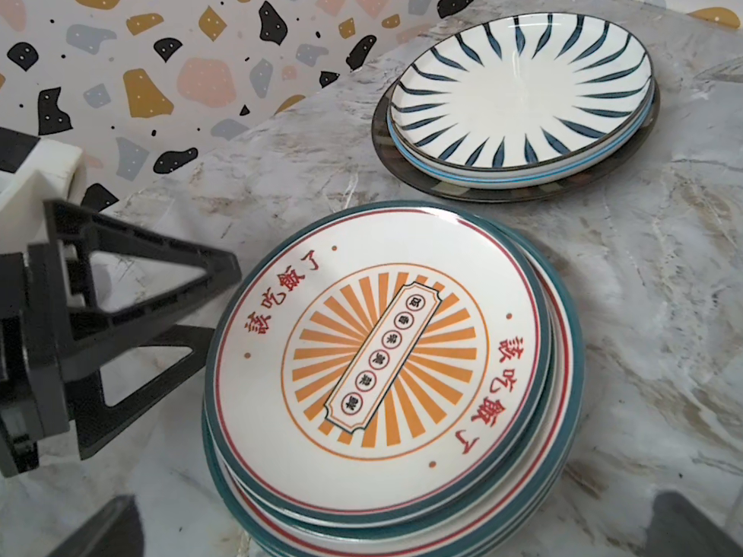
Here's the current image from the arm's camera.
> How far away from the viewer does the dark plate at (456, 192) sit in m? Just the number.
0.356
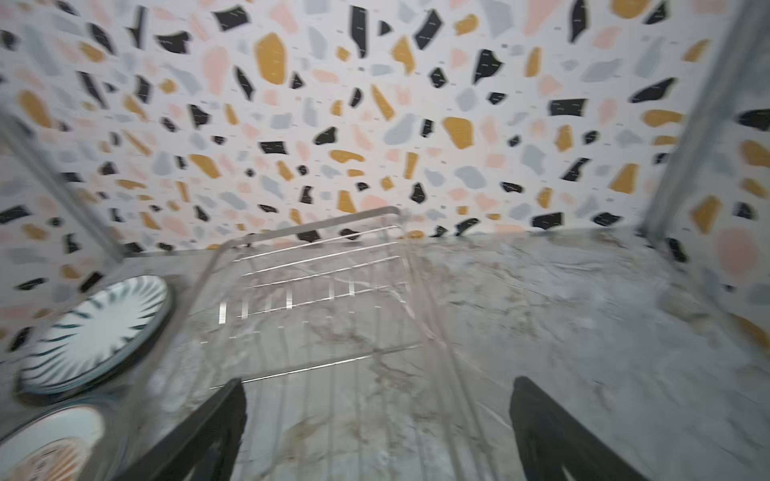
> How far away from the viewer does the dish rack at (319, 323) sit in m? Just the number.
0.430
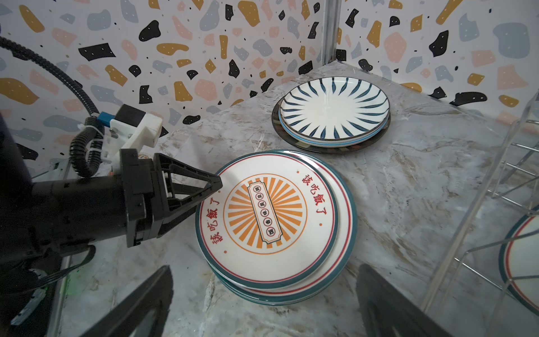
> How far away from the viewer does the dish rack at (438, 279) sit in m? Just the number.
0.204
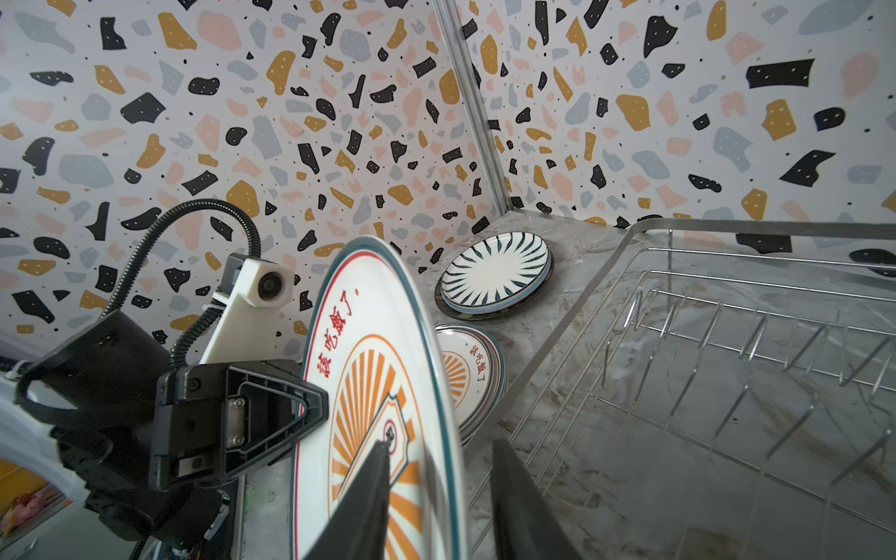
> How far away from the viewer does the dish rack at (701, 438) sit in m? Just the number.
0.283
